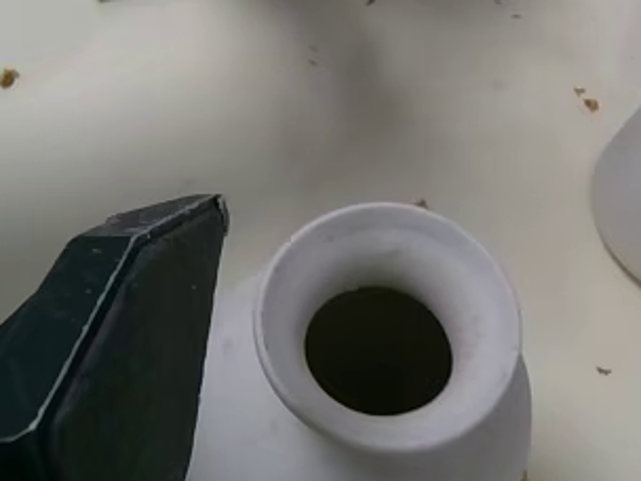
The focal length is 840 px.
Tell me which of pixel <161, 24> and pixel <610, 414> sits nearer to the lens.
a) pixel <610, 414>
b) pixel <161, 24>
a
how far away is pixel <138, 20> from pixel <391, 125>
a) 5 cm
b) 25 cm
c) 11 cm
c
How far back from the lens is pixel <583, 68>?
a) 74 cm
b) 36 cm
b
